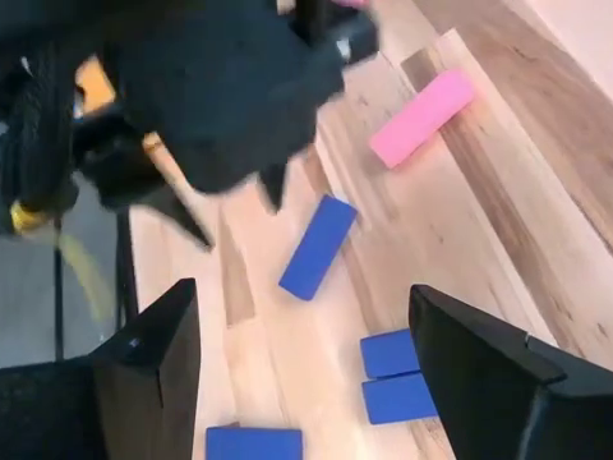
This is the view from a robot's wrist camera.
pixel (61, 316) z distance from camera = 1995 millimetres
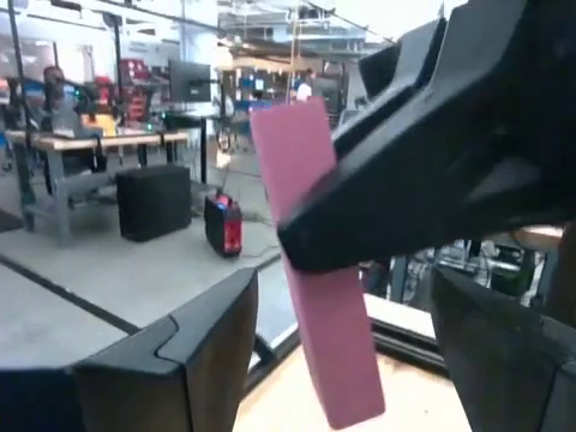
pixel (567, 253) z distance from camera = 516 millimetres
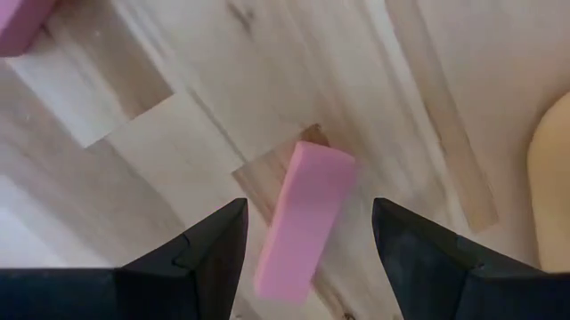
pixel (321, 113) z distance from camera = 123 millimetres
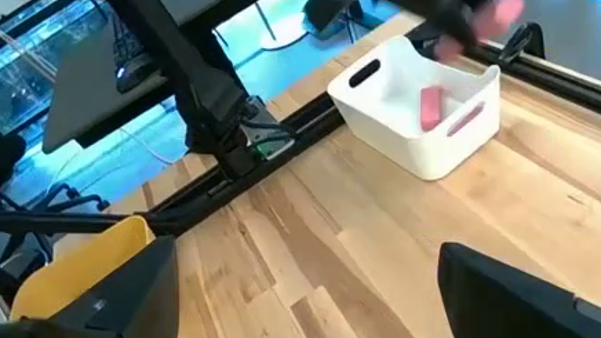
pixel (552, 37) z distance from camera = 1937 millimetres
